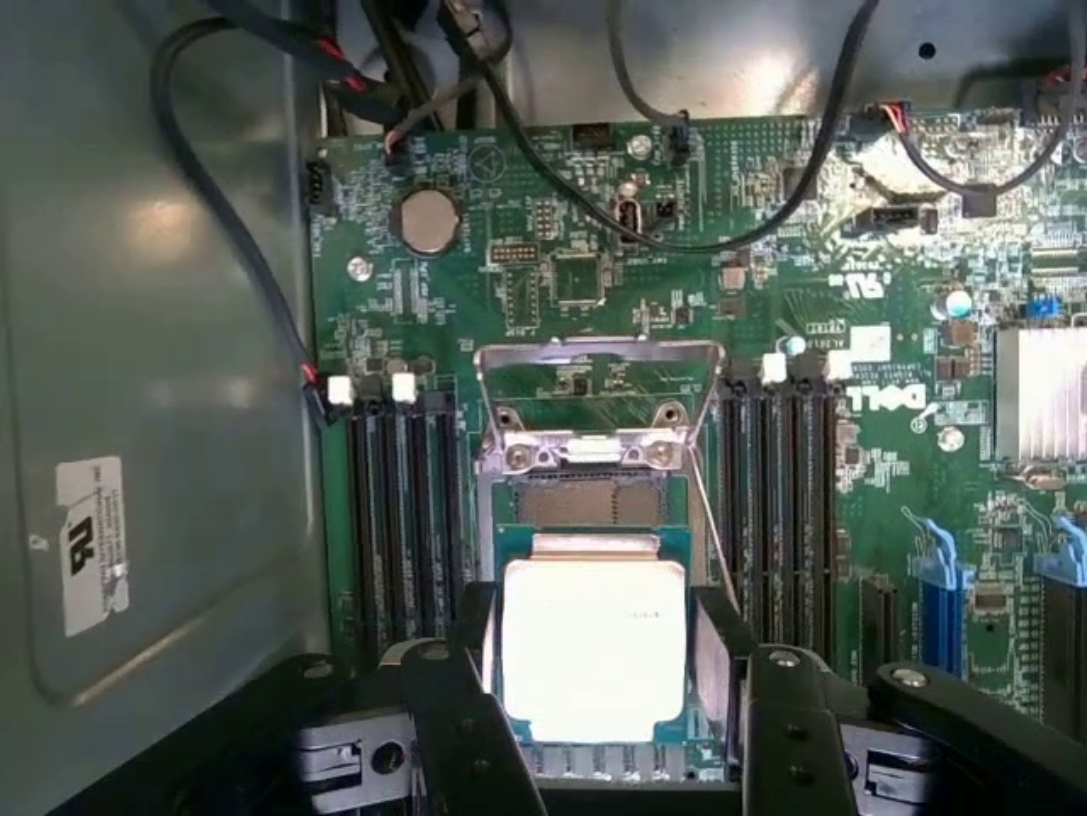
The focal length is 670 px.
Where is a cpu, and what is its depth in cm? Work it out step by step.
Location: (595, 634)
Edge pixels: (593, 534), (593, 743)
Size in the image = 743 - 534 = 209 px
Actual size ≈ 4.4 cm
Depth = focal length × actual size / size in the image = 670 × 4.4 / 209 = 14.1 cm
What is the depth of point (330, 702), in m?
0.096
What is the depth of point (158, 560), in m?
0.142
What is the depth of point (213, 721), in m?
0.087
